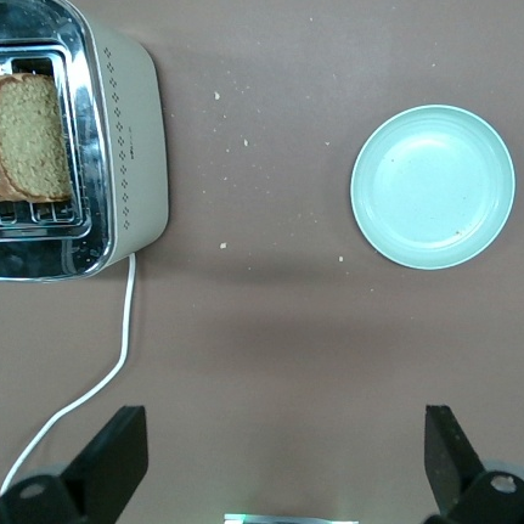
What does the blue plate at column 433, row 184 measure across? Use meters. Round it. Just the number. 0.20
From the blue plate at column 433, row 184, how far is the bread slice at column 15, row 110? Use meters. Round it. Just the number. 0.44
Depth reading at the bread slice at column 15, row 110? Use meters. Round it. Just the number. 0.37
